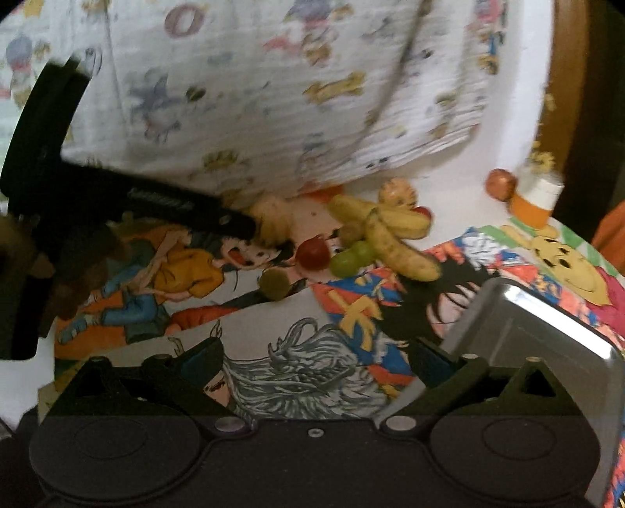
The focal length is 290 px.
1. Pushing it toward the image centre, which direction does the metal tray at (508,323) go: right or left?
left
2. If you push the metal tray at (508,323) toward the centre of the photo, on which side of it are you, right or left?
right
